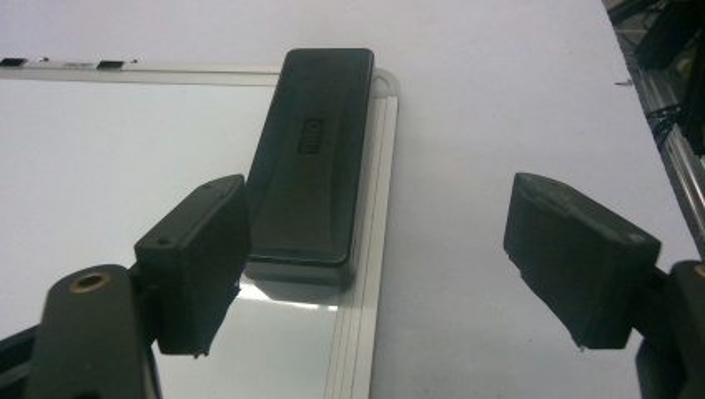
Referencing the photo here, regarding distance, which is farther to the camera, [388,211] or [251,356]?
[388,211]

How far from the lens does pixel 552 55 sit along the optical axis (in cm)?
23.9

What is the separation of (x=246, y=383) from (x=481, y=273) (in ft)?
0.367

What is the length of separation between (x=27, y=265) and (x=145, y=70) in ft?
0.462

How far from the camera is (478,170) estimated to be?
7.68 inches

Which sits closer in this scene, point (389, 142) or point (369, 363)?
point (369, 363)

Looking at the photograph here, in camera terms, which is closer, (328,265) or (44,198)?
(328,265)

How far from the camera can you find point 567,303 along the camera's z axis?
0.260ft

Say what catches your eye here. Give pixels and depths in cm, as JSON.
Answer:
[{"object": "eraser", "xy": [308, 150], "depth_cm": 16.7}]

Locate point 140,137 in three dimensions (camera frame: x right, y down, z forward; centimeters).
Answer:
(-13.0, -3.8, 22.1)

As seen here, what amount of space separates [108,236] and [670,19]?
1.412 m

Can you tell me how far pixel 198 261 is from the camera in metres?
0.073

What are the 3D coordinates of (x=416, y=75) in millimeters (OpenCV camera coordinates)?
(43, -82, 238)

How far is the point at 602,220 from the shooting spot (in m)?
0.074

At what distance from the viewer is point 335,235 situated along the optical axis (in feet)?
0.472

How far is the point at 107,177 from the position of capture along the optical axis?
207 millimetres

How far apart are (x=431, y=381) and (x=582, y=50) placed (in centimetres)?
23.1

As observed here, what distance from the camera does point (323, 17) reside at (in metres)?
0.282
